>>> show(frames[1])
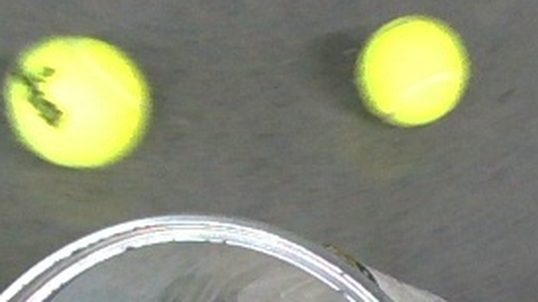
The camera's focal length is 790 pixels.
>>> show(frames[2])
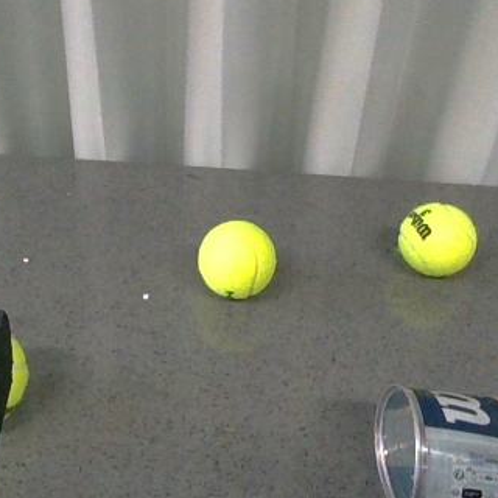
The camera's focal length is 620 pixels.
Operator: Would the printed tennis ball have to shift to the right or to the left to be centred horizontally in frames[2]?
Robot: Left
